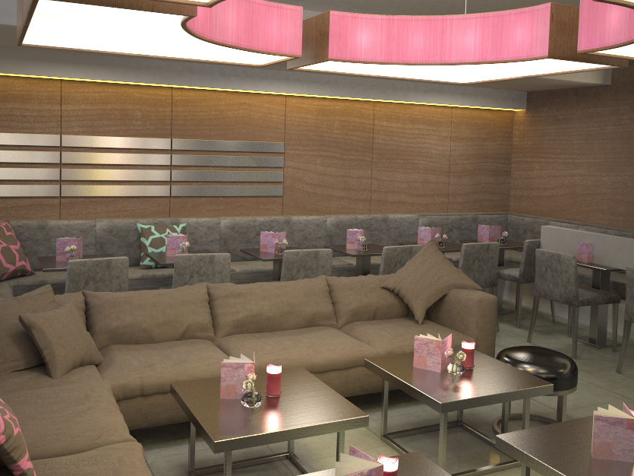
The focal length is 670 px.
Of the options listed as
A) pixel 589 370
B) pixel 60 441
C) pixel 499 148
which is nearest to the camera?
pixel 60 441

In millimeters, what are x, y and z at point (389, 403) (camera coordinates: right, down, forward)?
(427, 974, 4066)

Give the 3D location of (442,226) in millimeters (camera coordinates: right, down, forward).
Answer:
(1299, -117, 6981)

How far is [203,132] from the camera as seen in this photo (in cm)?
590

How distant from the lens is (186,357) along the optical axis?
3507mm

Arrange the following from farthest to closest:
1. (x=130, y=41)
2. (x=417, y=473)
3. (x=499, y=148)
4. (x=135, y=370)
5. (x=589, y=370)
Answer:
(x=499, y=148), (x=589, y=370), (x=135, y=370), (x=130, y=41), (x=417, y=473)

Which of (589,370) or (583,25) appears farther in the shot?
(589,370)

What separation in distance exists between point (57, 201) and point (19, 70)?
108cm

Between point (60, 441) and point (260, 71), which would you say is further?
point (260, 71)

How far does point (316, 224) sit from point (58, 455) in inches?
160

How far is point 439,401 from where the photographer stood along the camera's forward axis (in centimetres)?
299

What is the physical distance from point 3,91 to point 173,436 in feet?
10.5

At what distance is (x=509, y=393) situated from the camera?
314 centimetres

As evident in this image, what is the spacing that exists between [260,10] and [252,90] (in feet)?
10.1

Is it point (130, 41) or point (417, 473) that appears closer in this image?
point (417, 473)

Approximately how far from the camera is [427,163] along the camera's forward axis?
23.0 feet

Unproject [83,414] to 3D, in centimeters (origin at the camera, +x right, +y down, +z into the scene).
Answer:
(-94, 70, 275)

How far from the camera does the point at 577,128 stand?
21.8ft

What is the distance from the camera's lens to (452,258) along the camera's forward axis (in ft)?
21.7

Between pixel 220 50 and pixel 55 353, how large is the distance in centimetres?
160

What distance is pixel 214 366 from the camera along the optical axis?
3427mm

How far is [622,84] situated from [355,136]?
2.52 m

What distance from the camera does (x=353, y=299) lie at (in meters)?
4.28
